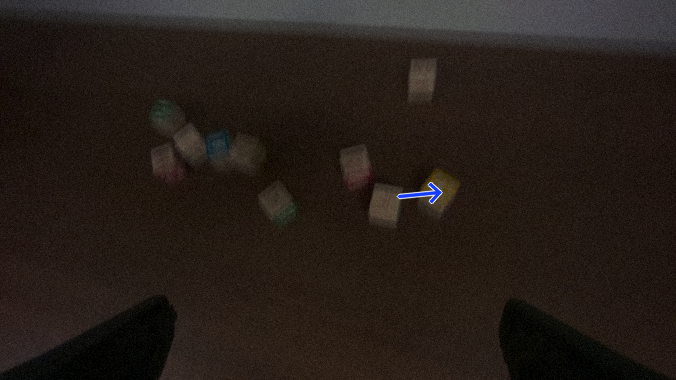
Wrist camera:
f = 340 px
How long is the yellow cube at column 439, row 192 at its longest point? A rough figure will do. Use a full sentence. The overall length of the yellow cube at column 439, row 192 works out to 5 centimeters.
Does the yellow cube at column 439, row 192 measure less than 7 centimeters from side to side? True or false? True.
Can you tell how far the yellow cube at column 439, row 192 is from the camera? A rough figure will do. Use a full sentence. The distance from the camera to the yellow cube at column 439, row 192 is 35 centimeters.
